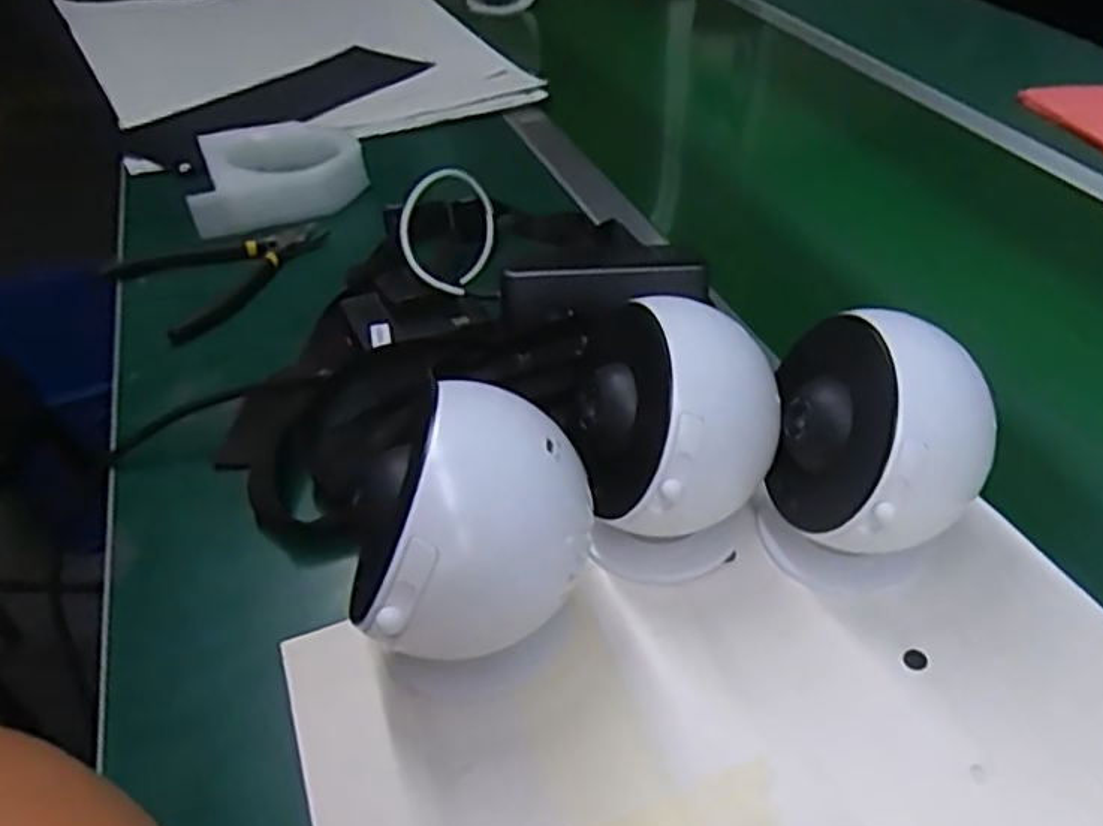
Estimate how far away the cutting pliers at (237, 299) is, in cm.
60.3
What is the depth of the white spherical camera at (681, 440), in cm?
38.2
